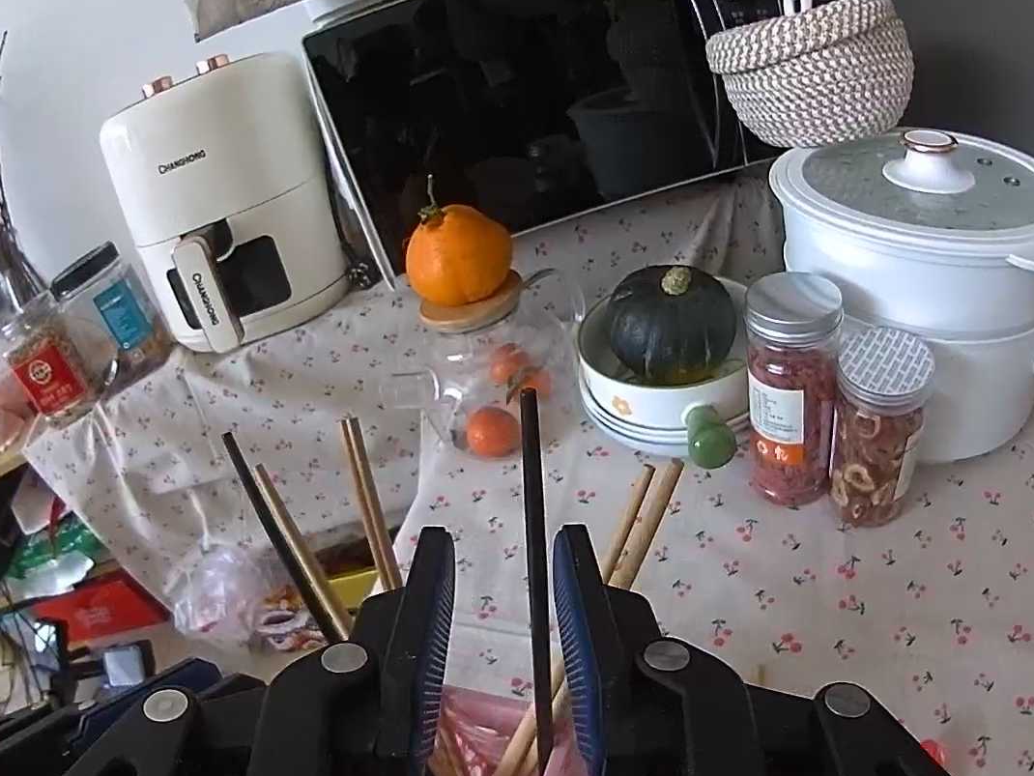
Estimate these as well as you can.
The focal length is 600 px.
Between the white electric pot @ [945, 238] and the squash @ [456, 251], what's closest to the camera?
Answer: the white electric pot
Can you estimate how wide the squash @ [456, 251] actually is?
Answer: 7.6 cm
